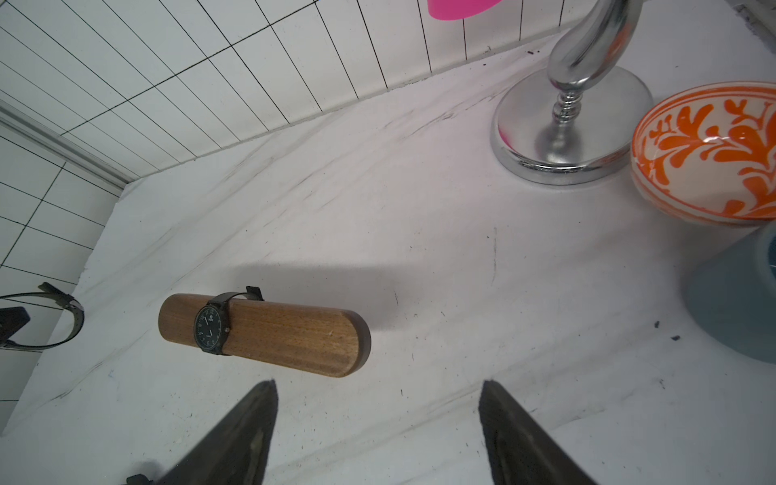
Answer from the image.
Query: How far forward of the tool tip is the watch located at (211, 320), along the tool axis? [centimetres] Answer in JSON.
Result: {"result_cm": 14}
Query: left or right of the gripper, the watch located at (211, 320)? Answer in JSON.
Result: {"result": "left"}
